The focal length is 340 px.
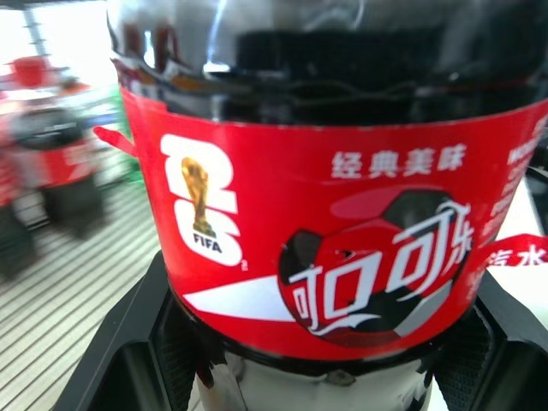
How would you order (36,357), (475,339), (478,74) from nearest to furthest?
(478,74)
(475,339)
(36,357)

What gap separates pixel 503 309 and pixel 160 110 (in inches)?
2.67

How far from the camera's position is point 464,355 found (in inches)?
2.52

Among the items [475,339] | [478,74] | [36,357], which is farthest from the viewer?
[36,357]

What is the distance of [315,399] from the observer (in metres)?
0.060

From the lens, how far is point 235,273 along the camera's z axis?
0.055 metres

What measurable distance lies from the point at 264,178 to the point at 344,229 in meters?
0.014

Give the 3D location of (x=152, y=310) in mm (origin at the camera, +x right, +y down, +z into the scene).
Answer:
(-23, 19, 63)

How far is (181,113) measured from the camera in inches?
1.78

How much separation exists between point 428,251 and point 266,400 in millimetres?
39

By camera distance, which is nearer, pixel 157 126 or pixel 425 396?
pixel 157 126

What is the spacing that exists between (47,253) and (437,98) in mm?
384

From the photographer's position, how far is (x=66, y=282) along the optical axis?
303 mm

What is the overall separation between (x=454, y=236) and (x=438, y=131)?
19 mm

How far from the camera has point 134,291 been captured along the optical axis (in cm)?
6.5

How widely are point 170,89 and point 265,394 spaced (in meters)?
0.054

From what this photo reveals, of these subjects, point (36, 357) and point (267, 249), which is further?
point (36, 357)

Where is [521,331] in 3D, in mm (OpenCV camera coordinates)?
(42, 21, 57)

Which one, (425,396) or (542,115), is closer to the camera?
(542,115)

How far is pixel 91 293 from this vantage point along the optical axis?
0.965 ft

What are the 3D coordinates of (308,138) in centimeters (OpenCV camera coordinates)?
(0.4, -0.8, 4.2)

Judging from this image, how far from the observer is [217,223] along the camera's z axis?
5.2 centimetres

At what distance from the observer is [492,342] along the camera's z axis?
59 millimetres
